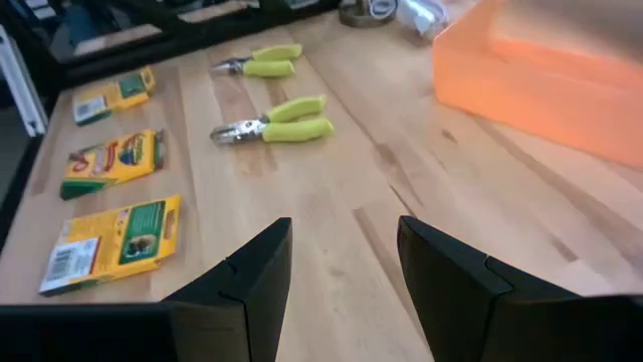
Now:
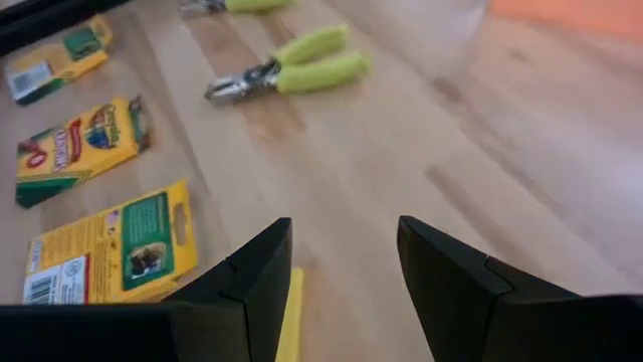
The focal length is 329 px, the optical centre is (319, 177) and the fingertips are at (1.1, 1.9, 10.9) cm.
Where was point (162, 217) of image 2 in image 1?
[157, 218]
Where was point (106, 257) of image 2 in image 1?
[112, 240]
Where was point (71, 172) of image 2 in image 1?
[102, 178]
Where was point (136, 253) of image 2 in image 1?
[133, 240]
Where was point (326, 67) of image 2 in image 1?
[301, 127]
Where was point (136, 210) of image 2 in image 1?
[140, 211]
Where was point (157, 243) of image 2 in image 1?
[150, 235]
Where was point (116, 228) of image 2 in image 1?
[123, 221]
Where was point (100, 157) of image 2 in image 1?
[125, 170]
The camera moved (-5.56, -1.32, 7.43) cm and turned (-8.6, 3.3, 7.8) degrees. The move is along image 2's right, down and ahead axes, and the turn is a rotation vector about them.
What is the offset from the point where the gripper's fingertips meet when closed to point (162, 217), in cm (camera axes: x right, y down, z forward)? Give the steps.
Same point in image 1: (157, 218)
Lens distortion: small
Corrected for the turn = (157, 218) rotated by (8.6, -3.3, -7.8) degrees = (139, 192)
Shift in y = 192 − 217 = -25 px
Pixels from centre = 192 − 177 = 15 px
Depth = (focal length × move down − pixels from centre × move ahead) / shift = (329 × (-1.32) − 15 × 7.43) / (-25) = (-434.28 − 111.45) / (-25) = -545.73 / (-25) = 21.8 cm
Right of the camera = (x − centre x) × depth / focal length = (162 − 319) × 21.8 / 329 = -10.4 cm
Down from the camera = (y − centre y) × depth / focal length = (217 − 177) × 21.8 / 329 = 2.7 cm
From the fingertips = (right, down, depth) − fingertips = (-10.4, 2.7, 21.8) − (1.1, 1.9, 10.9) = (-11.5, 0.8, 10.9) cm
Is that point where the fingertips would close? no
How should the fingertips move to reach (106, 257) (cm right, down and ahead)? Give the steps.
Same point in image 1: (112, 240)
Lens distortion: small
Corrected for the turn = (112, 240) rotated by (8.6, -3.3, -7.8) degrees = (97, 220)
Shift in y = 220 − 257 = -37 px
Pixels from centre = 220 − 177 = 43 px
Depth = (focal length × move down − pixels from centre × move ahead) / shift = (329 × (-1.32) − 43 × 7.43) / (-37) = (-434.28 − 319.49) / (-37) = -753.77 / (-37) = 20.4 cm
Right of the camera ≈ -13.4 cm
Down from the camera ≈ 5.0 cm
From the fingertips = (right, down, depth) − fingertips = (-13.4, 5.0, 20.4) − (1.1, 1.9, 10.9) = (-14.5, 3.1, 9.5) cm
Is that point where the fingertips would close? no
